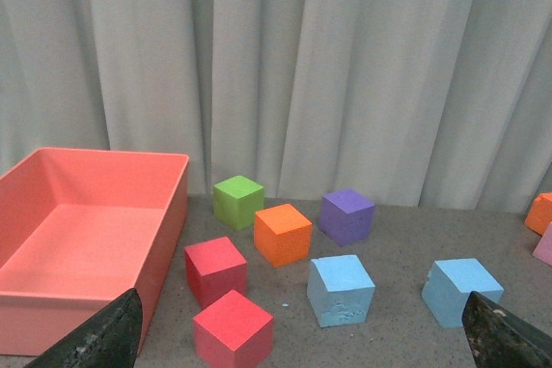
> Is the red cube seen at (216, 267) positioned less than 0.68 m from the arm's fingertips? (yes/no)
Yes.
> For the smooth block seen at (233, 331), what's the left/right correction for the gripper? Reply in plain English.
It's 0.040 m to the left.
> How far should I advance the hand so its fingertips are level with the smooth block seen at (233, 331)? Reply in plain English.
About 0.198 m.
> Camera frame question: should the TCP go up or down to point at the smooth block seen at (233, 331)? Reply in plain English.
Down, in its own frame.
